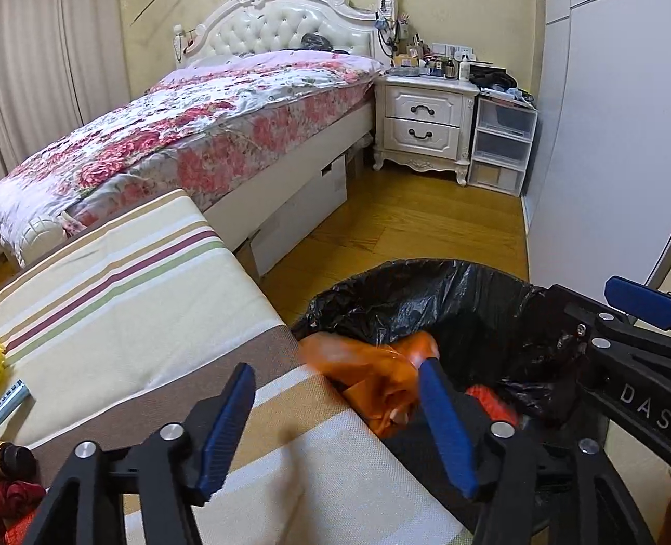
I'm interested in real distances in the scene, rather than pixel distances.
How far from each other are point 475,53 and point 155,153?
1.85 metres

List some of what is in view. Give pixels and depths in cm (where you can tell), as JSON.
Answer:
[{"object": "striped table", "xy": [124, 293], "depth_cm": 20.0}, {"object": "orange bag", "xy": [373, 371], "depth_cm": 14.2}, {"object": "small bottle", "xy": [4, 456]}]

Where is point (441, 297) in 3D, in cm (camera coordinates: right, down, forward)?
(10.6, 2.4, 30.7)

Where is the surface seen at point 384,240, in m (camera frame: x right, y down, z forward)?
(0.199, -0.130, 1.274)

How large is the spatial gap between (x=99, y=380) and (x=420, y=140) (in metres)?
1.70

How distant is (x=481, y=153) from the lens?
1.51m

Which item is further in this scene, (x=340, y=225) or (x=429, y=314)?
(x=340, y=225)

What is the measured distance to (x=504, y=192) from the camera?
5.151ft

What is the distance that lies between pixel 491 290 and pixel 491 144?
150.5 cm

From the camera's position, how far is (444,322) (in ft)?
0.98

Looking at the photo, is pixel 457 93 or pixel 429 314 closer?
pixel 429 314

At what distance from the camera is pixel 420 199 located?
152.1cm

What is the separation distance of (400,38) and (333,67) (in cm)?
71.8

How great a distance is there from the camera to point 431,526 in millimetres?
91

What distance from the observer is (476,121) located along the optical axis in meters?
1.40

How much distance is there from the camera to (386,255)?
120.5 cm

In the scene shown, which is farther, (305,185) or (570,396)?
(305,185)

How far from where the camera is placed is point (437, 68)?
146.9 cm
